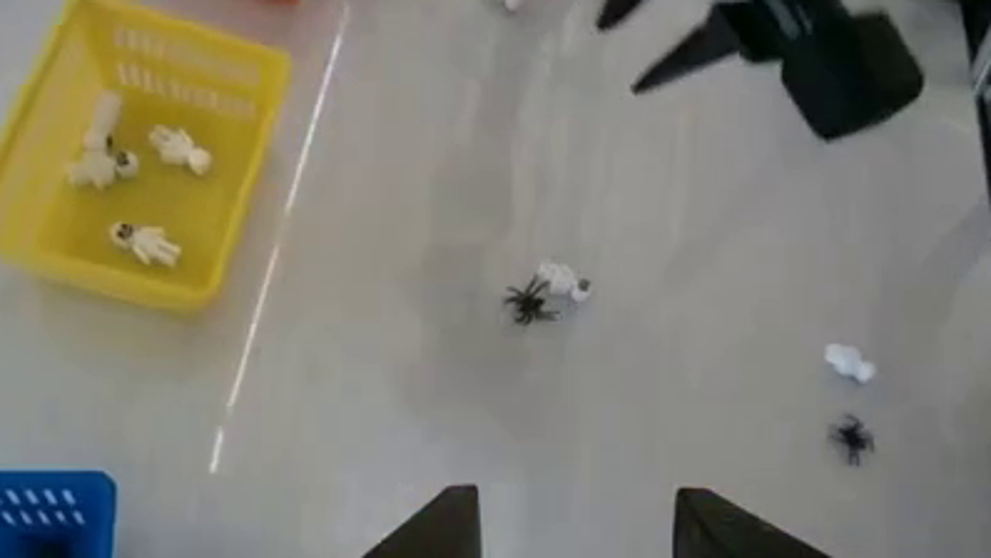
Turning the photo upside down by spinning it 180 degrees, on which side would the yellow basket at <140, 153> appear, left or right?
right
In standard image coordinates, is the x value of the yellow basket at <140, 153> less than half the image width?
yes
